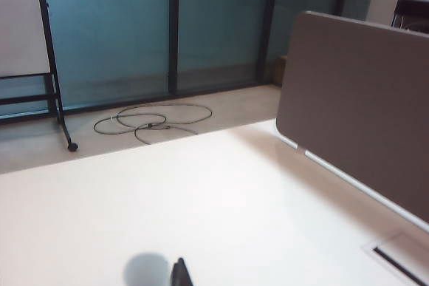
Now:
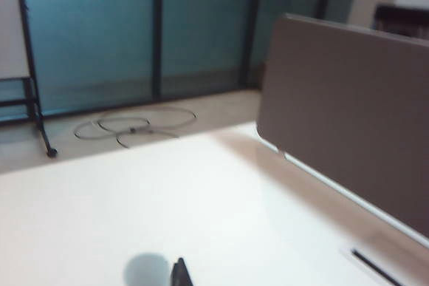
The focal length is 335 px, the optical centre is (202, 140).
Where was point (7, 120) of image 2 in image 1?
[29, 115]
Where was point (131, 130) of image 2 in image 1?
[149, 125]
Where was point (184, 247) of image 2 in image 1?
[207, 242]
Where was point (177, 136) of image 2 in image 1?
[195, 132]
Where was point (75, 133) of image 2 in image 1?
[95, 128]
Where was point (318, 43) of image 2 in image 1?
[340, 41]
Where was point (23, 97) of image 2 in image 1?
[45, 92]
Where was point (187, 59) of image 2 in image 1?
[204, 54]
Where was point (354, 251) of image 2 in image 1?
[374, 248]
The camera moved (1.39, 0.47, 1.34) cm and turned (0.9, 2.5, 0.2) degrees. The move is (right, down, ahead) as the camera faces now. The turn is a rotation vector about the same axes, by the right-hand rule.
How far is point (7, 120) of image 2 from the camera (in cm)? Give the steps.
In image 1: (29, 115)
Lens distortion: small
With the camera's turn undone = (29, 115) rotated by (-0.9, -2.5, -0.2) degrees = (10, 120)
Shift in x = 10 - 7 = 3 px, too small to triangulate
Estimated depth: about 246.3 cm
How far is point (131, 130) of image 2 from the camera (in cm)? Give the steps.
In image 1: (149, 125)
Lens distortion: small
With the camera's turn undone = (149, 125) rotated by (-0.9, -2.5, -0.2) degrees = (134, 130)
Shift in x = 134 - 131 = 3 px, too small to triangulate
Estimated depth: about 251.2 cm
